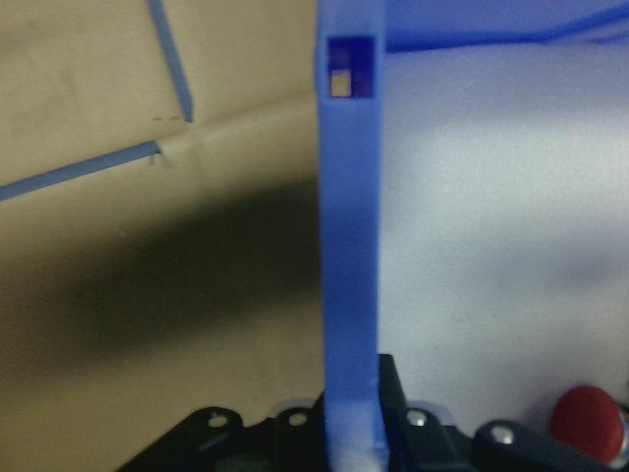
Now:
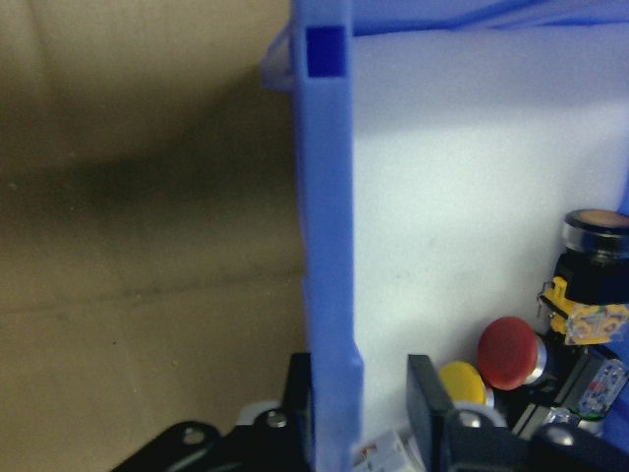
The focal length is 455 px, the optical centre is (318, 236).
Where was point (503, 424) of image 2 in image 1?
on the gripper
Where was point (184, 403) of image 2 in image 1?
out of view
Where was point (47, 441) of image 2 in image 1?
out of view
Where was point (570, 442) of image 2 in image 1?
on the gripper
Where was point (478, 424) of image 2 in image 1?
on the gripper
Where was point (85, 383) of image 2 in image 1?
out of view
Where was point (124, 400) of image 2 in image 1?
out of view
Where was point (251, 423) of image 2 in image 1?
on the gripper
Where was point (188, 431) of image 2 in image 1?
on the gripper
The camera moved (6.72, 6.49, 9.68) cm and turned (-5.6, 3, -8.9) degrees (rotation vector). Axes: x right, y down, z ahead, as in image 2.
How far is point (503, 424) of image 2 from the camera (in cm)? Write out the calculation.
Same point in image 1: it moves with the camera, so can't triangulate
Depth by eye: about 11.3 cm
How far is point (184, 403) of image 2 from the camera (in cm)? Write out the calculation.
Same point in image 1: out of view, so can't triangulate
Depth by eye: about 29.8 cm
